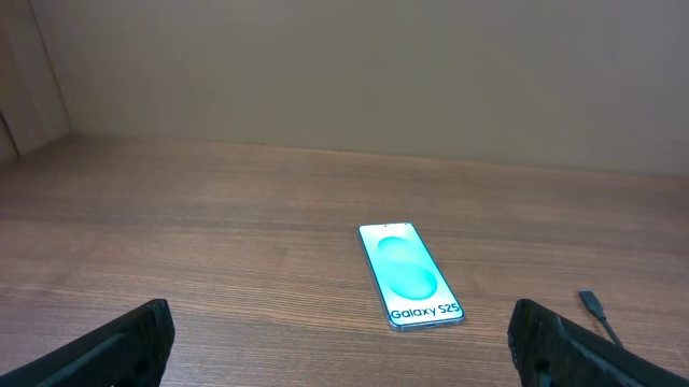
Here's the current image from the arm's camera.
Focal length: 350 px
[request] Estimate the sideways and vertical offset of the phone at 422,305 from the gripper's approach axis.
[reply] Right: 0.071 meters, then down: 0.158 meters
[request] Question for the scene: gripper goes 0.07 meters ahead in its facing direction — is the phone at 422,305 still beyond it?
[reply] Yes
